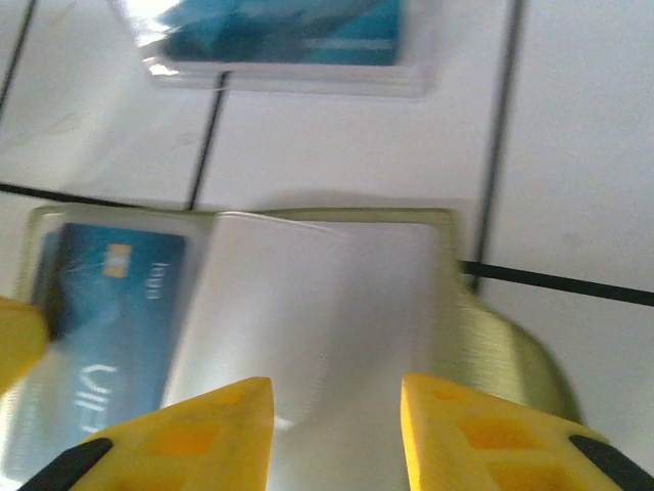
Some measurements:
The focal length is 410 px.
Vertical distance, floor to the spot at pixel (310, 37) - 1.5 centimeters
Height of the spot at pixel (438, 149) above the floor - 0.0 centimeters
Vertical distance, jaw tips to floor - 3.3 centimeters
